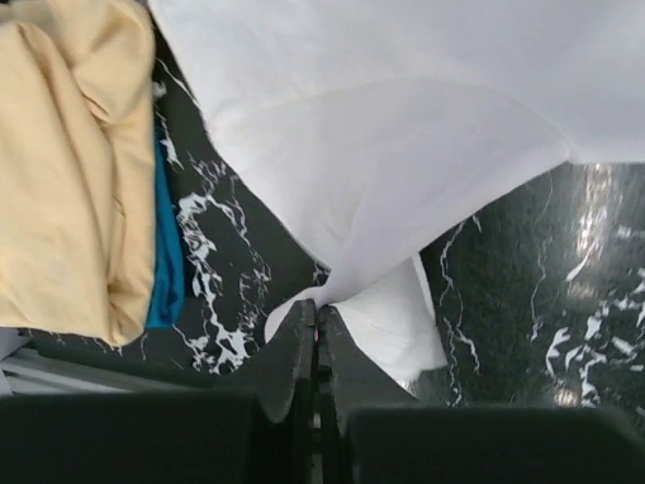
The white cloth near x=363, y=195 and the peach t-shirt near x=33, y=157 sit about 21.0 cm from each other.
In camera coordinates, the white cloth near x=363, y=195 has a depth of 27.5 cm.
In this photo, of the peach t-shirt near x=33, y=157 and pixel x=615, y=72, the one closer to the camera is pixel x=615, y=72.
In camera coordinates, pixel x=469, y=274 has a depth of 29.5 cm.
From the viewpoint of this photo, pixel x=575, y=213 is 25.9 cm away.
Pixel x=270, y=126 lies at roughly 28.9 cm from the camera.
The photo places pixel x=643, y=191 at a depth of 24.4 cm.
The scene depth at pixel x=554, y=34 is 22.5 cm.
